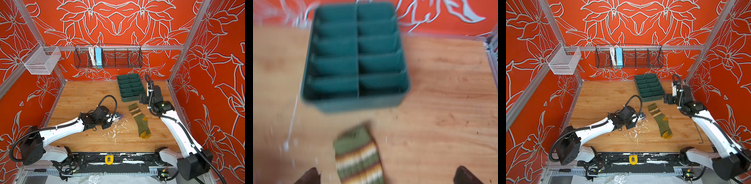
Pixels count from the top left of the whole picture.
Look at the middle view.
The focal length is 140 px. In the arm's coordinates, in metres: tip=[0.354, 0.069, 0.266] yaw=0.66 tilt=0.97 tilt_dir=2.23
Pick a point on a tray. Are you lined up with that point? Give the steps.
Tray: pixel (360, 103)
Going straight down, the gripper lands at: (387, 176)
Offset right in the image ≈ -0.058 m
Offset up in the image ≈ 0.134 m
Image right, in the arm's axes = (cos(yaw), sin(yaw)) = (cos(0.66), sin(0.66)) = (0.790, 0.613)
Image up, in the arm's axes = (-sin(yaw), cos(yaw)) = (-0.613, 0.790)
Move = offset right × image right + offset up × image up = -0.058 × (0.790, 0.613) + 0.134 × (-0.613, 0.790) = (-0.128, 0.070) m
Target = tip + move = (0.354, 0.069) + (-0.128, 0.070) = (0.226, 0.139) m
Distance to move = √((-0.128)² + 0.070²) = 0.146 m
Lined up (within 0.02 m)? 0.146 ≥ 0.02, so no
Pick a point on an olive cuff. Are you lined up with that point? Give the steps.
Olive cuff: pixel (353, 139)
Going straight down, the gripper lands at: (387, 176)
Offset right in the image ≈ -0.072 m
Offset up in the image ≈ 0.065 m
Image right, in the arm's axes = (cos(yaw), sin(yaw)) = (cos(0.66), sin(0.66)) = (0.790, 0.613)
Image up, in the arm's axes = (-sin(yaw), cos(yaw)) = (-0.613, 0.790)
Move = offset right × image right + offset up × image up = -0.072 × (0.790, 0.613) + 0.065 × (-0.613, 0.790) = (-0.097, 0.007) m
Target = tip + move = (0.354, 0.069) + (-0.097, 0.007) = (0.257, 0.076) m
Distance to move = √((-0.097)² + 0.007²) = 0.097 m
Lined up (within 0.02 m)? 0.097 ≥ 0.02, so no
